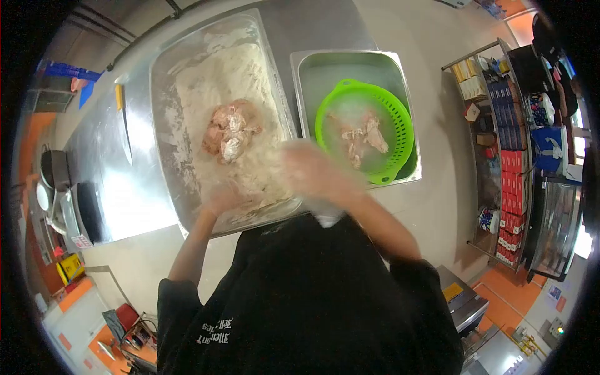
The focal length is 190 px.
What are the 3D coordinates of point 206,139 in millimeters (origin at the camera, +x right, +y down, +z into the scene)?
(-270, -141, 466)

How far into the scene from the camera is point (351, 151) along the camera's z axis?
0.434 meters

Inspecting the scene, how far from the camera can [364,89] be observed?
0.388m

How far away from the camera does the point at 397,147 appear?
429 mm

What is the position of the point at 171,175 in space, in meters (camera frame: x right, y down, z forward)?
(-0.316, -0.036, 0.375)

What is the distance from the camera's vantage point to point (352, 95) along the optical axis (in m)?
0.398

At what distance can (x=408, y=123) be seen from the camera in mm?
377

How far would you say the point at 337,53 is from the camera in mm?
336

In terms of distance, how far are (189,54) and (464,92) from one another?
1913 mm

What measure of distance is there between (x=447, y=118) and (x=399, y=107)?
51.62 inches

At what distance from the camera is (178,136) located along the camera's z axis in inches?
16.76

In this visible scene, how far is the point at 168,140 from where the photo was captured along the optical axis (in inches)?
14.99

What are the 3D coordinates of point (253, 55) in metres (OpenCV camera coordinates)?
(-0.149, -0.397, 0.446)

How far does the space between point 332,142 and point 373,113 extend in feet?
0.414

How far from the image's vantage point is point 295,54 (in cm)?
33.8
